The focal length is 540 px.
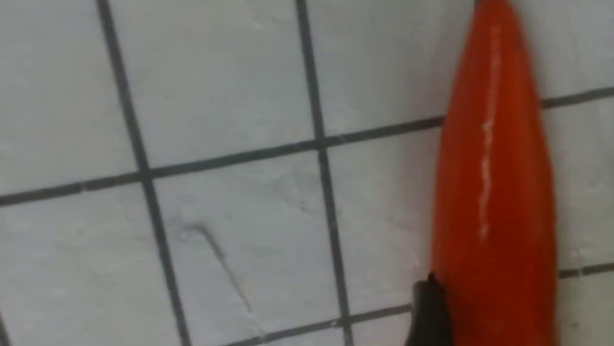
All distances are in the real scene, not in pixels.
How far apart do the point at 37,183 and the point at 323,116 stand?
0.07 metres

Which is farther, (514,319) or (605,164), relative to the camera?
(605,164)

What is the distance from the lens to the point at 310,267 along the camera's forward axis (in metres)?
0.14

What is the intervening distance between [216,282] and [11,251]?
1.79 inches

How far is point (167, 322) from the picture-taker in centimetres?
13.6

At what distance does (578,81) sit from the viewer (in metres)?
0.13

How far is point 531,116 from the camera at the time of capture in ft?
0.38

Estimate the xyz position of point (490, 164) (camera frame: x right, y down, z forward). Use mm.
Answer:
(39, -2, 114)

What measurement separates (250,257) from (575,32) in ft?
0.32

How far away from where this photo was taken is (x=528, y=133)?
0.11 meters

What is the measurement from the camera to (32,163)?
123 millimetres

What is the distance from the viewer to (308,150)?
0.13 m

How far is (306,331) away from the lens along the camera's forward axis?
0.14 metres

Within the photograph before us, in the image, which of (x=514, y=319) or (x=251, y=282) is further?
(x=251, y=282)

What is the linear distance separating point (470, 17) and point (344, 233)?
6.0 cm

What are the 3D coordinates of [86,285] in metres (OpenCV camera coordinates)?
(-0.051, 0.026, 0.131)

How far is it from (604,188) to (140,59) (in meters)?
0.12

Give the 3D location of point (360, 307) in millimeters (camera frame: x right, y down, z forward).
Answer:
(14, 36, 142)

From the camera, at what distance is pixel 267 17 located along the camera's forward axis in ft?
0.40
